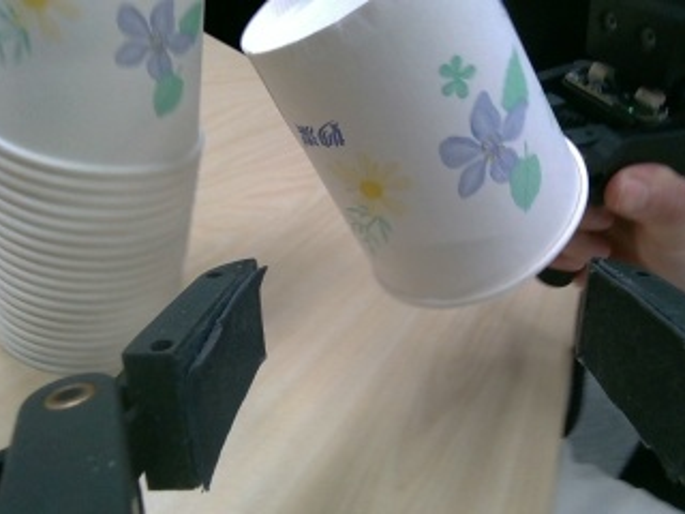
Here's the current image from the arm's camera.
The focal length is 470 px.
Operator: Which is at less depth: the spot at pixel (427,116) or the spot at pixel (138,435)? Answer in a sentence.
Robot: The spot at pixel (138,435) is in front.
Operator: What depth does the camera see the spot at pixel (634,46) at? No need to be exact. Tell me briefly.
Robot: 18cm.
Operator: In this picture, how far from the camera is the spot at pixel (437,46)? No need to be exact. Answer in a sentence.
Robot: I'd estimate 11cm.
